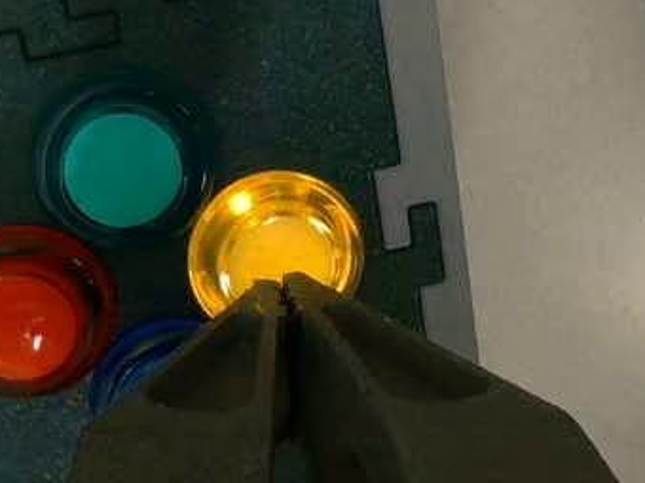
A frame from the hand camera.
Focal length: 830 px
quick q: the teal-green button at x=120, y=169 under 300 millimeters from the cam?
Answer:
Yes
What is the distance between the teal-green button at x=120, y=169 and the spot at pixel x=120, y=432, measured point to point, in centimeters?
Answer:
6.5 centimeters
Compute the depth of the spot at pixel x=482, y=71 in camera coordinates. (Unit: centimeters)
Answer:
24.3 centimeters
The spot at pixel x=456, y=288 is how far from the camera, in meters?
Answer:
0.167 meters
